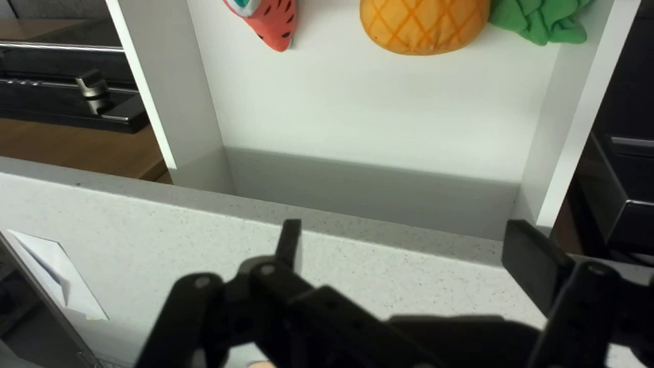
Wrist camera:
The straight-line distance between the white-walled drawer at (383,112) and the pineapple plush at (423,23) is 153 mm.
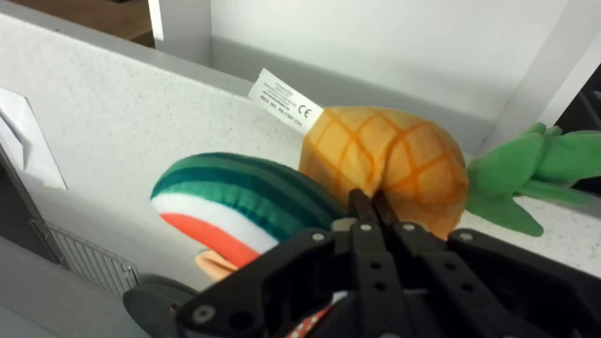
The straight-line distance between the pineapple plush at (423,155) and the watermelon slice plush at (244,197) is 85 mm.
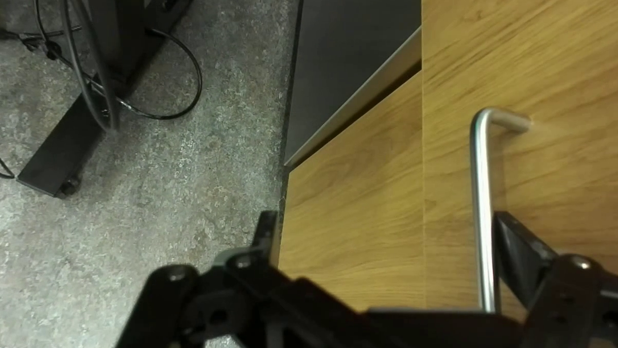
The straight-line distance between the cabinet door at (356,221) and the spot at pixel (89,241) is 561 mm.
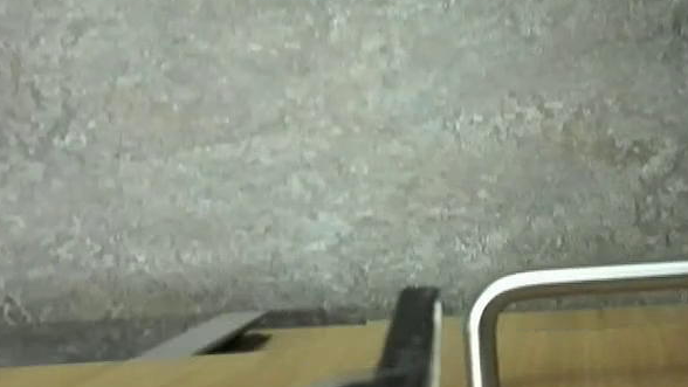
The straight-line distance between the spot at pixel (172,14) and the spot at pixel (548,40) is 424 mm.
